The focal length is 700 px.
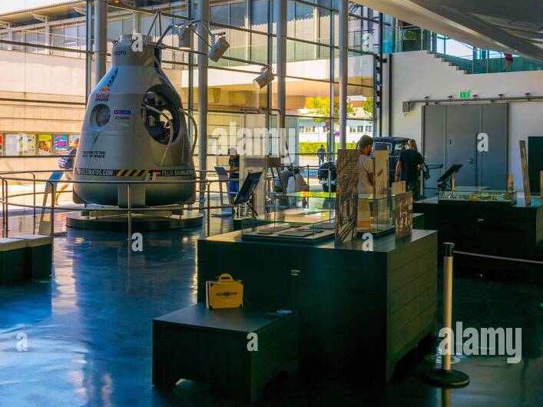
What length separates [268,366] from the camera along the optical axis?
4375 millimetres

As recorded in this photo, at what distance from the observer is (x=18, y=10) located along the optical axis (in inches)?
618

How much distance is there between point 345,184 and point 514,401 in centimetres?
178

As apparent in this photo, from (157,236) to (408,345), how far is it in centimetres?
780

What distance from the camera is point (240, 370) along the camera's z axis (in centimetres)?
419

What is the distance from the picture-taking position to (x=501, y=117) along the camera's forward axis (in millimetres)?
26777

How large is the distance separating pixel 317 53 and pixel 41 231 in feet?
60.1

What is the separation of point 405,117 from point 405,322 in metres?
25.4

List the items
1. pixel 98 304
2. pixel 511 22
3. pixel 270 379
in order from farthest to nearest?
pixel 511 22 > pixel 98 304 > pixel 270 379

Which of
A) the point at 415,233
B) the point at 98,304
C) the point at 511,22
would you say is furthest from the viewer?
the point at 511,22

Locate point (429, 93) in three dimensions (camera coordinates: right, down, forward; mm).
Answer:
(6519, -4551, 28912)

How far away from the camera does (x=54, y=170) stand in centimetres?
1196

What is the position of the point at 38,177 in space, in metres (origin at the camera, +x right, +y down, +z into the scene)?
(-6.48, -0.71, 19.26)

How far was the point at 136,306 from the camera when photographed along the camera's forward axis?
670cm

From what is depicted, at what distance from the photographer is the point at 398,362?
521 centimetres

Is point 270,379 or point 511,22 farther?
point 511,22

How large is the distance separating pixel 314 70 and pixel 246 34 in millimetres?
4197

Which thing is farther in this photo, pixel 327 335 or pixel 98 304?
pixel 98 304

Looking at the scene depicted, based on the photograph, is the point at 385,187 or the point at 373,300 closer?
the point at 373,300

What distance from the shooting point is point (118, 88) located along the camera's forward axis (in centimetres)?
1301

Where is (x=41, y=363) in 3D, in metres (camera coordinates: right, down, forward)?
(-1.62, 1.12, 4.92)

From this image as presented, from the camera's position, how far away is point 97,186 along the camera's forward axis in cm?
1303

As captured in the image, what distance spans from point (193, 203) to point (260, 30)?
8725 mm
